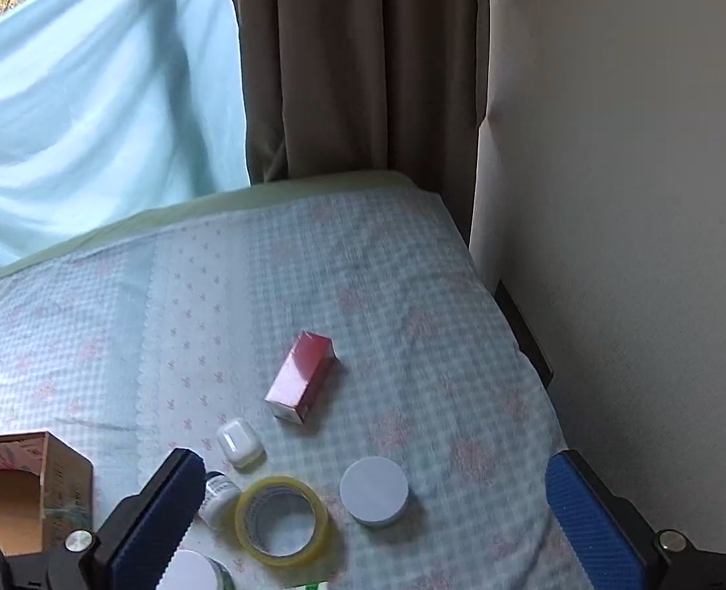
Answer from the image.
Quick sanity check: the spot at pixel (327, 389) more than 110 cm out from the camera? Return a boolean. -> False
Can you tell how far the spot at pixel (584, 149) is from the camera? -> 50.1 cm
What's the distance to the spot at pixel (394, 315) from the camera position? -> 55.7 cm
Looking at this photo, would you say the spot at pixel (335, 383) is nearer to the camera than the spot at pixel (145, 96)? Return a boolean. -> True
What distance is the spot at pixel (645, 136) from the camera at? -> 37.8 cm
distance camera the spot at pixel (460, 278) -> 61.8 cm
